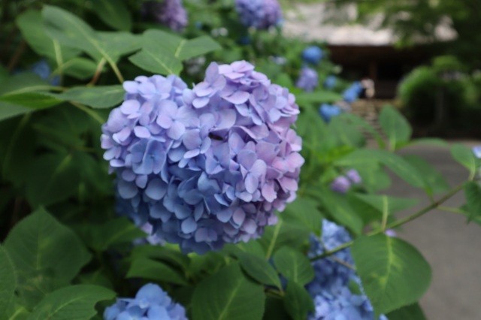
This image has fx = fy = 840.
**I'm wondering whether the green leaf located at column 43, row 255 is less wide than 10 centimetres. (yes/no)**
yes

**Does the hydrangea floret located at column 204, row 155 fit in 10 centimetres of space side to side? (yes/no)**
no

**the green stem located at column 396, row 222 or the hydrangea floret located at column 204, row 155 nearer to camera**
the hydrangea floret

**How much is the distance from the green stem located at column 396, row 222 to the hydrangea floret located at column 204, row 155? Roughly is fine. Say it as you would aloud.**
twenty-seven centimetres

